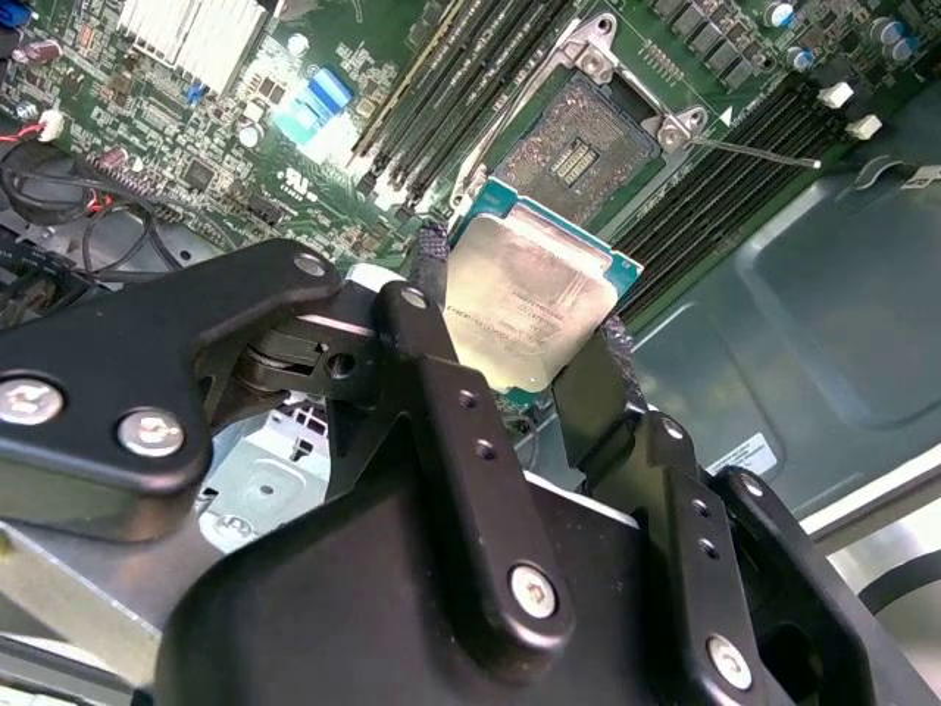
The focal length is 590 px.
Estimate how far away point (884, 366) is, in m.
0.190
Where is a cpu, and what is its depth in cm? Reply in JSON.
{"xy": [541, 290], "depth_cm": 14.3}
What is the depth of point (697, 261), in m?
0.283
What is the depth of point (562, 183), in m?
0.264
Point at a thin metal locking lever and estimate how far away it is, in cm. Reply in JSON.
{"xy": [763, 153], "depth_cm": 25.3}
